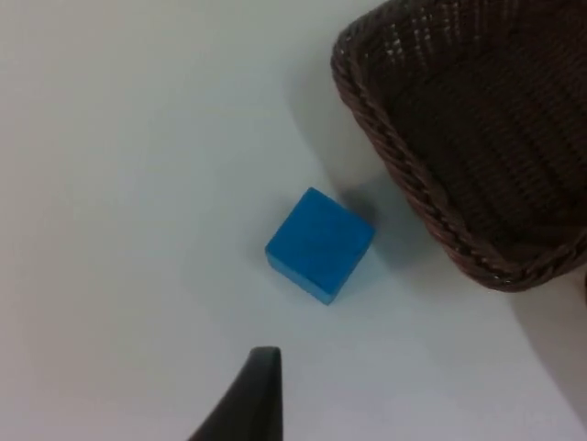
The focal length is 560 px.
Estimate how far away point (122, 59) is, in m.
0.431
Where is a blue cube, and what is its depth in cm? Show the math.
Position in the image: (321, 243)
Opposite edges: (285, 221), (354, 268)
Apparent size = √((354 - 285)² + (268 - 221)²) = 83 px
Real size ≈ 5.0 cm
Depth = focal length · real size / apparent size = 560 · 5.0 / 83 = 33.7 cm
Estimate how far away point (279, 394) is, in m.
0.101
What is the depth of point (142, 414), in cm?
35.5
